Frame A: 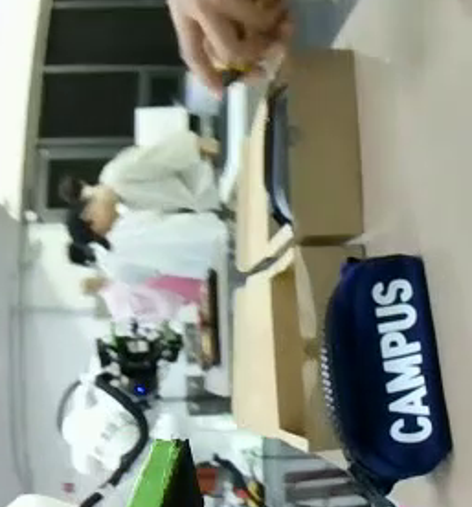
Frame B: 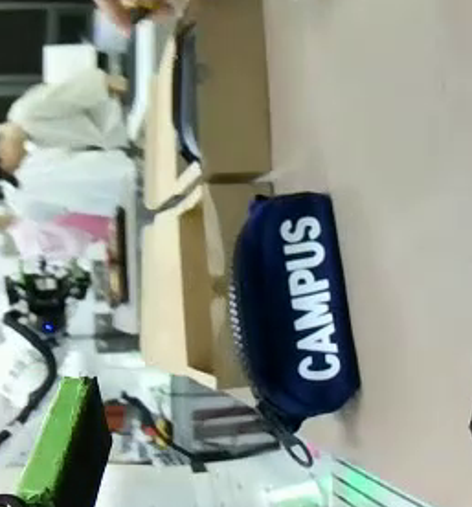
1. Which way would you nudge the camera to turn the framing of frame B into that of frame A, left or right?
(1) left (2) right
1
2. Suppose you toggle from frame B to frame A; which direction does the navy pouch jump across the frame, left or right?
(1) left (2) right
2
